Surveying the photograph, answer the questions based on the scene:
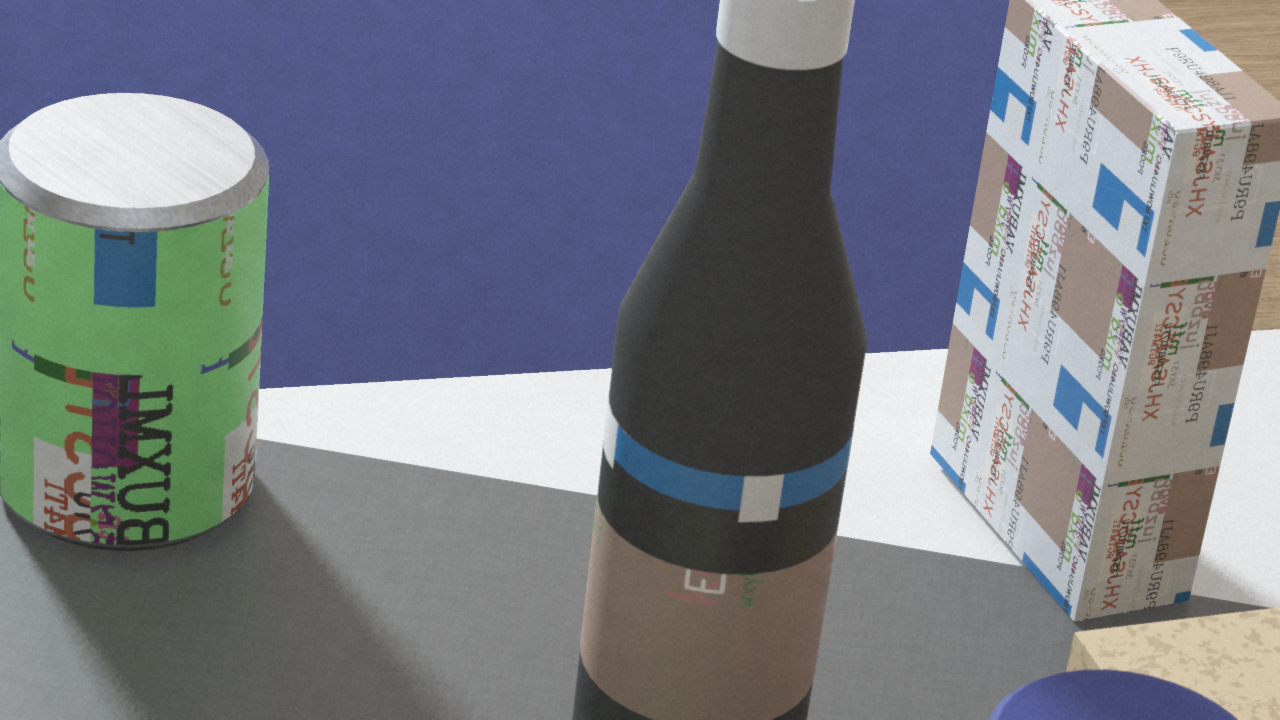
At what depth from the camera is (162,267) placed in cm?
85.3

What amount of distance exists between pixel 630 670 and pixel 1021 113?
21.7 centimetres

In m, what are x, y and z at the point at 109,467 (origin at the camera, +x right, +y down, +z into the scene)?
(-0.145, 0.029, 0.883)

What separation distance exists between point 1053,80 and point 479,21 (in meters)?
0.44

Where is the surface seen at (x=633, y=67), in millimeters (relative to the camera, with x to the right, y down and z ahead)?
(-3, -120, 1324)

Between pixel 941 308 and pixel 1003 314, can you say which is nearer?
pixel 1003 314

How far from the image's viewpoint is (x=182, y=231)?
0.85 metres

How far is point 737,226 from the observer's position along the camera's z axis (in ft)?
2.42

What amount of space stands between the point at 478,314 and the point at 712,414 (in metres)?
0.63

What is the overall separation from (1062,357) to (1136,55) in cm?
8.9

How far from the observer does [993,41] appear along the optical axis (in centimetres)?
136.4

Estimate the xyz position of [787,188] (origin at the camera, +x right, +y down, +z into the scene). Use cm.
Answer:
(3.4, -3.9, 73.3)

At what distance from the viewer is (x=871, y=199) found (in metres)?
1.39

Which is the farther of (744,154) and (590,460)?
(590,460)

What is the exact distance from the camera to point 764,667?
789 millimetres

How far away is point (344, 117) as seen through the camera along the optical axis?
130.0 cm

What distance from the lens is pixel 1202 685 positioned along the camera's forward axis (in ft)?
2.63

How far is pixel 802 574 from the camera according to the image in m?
0.78

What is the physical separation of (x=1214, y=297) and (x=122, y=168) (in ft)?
0.97

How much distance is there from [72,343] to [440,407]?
0.15 meters

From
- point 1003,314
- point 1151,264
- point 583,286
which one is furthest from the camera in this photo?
point 583,286

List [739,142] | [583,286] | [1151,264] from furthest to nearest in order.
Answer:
1. [583,286]
2. [1151,264]
3. [739,142]

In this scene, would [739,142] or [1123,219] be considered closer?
[739,142]
